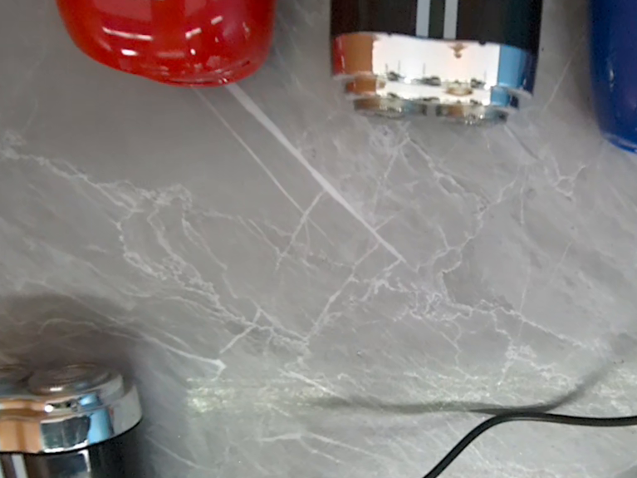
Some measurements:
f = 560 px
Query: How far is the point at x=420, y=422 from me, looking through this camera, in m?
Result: Somewhere near 0.188m.
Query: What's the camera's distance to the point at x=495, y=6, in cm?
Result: The camera is 14.1cm from the point at x=495, y=6.
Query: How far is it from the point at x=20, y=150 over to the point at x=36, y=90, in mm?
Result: I'd say 18mm.
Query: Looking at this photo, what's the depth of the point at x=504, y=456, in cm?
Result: It's roughly 18.3cm from the lens.
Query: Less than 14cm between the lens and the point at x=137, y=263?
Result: no
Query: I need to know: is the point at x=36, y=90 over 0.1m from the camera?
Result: yes
